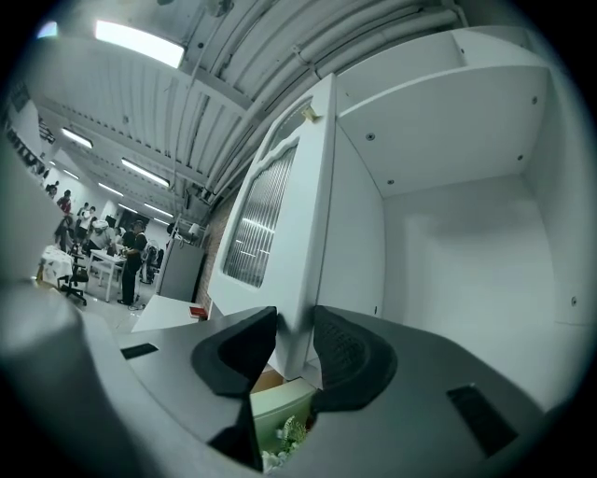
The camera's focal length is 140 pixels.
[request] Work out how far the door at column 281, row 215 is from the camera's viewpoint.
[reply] approximately 15.8 centimeters
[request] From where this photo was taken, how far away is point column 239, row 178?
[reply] approximately 202.0 centimeters
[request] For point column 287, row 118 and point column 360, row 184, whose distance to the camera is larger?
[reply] point column 287, row 118
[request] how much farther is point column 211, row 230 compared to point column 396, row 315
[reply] approximately 222.7 centimeters
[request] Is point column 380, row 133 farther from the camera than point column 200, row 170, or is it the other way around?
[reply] point column 200, row 170
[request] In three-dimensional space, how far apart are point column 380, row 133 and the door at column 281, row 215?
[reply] approximately 21.3 centimeters
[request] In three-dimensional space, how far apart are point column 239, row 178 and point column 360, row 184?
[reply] approximately 222.4 centimeters
